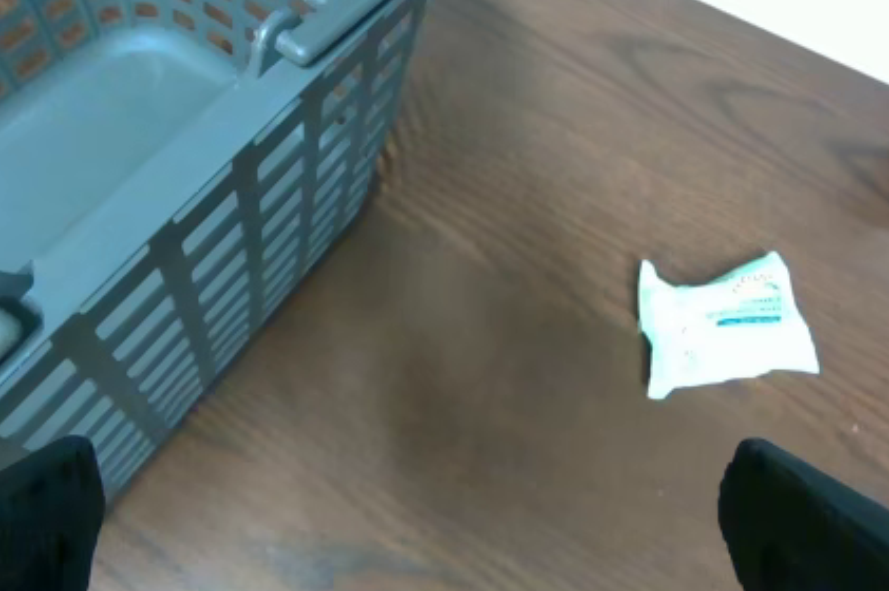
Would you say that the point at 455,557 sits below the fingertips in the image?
Yes.
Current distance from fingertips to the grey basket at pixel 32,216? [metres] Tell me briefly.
Around 0.410 m to the grey basket at pixel 32,216.
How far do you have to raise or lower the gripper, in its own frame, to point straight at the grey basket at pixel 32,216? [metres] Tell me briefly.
The gripper should go 0.105 m down.
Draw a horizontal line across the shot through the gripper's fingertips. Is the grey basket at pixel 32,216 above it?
Yes.
